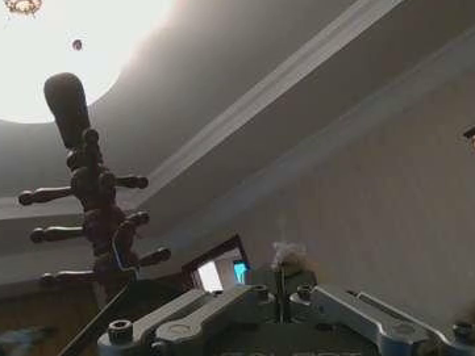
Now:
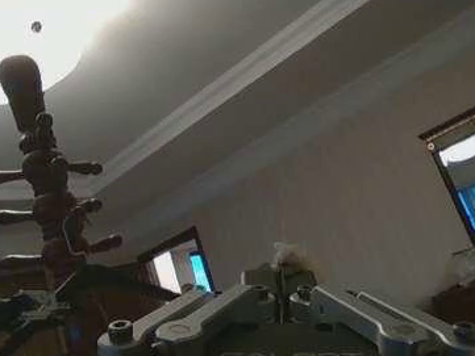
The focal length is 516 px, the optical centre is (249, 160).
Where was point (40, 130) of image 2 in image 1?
[86, 146]
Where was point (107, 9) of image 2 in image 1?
[144, 24]
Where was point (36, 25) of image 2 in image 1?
[77, 43]
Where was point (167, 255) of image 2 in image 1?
[211, 265]
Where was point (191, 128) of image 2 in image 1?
[231, 136]
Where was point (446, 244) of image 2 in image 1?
out of view
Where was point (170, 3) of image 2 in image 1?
[205, 13]
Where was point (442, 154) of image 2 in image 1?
out of view
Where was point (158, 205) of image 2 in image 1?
[201, 215]
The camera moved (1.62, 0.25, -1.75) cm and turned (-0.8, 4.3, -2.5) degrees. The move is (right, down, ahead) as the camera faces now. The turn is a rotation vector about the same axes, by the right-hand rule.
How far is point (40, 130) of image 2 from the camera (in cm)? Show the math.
Same point in image 1: (86, 146)
Lens distortion: small
Without the rotation = (86, 146) rotated by (0.8, -4.3, 2.5) degrees = (43, 130)
Parallax in x = 43 - 40 = 3 px, too small to triangulate
Depth by eye ≈ 95.9 cm
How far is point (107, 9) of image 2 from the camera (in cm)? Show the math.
Same point in image 1: (144, 24)
Lens distortion: small
Without the rotation = (144, 24) rotated by (0.8, -4.3, 2.5) degrees = (109, 8)
Parallax in x = 109 - 107 = 2 px, too small to triangulate
Depth by eye ≈ 232.5 cm
